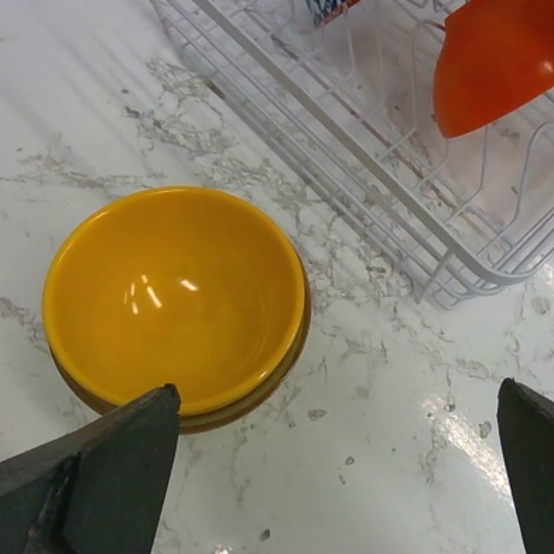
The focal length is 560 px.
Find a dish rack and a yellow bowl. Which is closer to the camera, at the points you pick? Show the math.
Dish rack: at (468, 212), depth ~ 38.2 cm
Yellow bowl: at (175, 284), depth ~ 27.5 cm
Depths: 27.5 < 38.2
Answer: yellow bowl
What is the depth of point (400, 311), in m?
0.36
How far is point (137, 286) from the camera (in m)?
0.27
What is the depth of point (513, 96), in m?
0.28
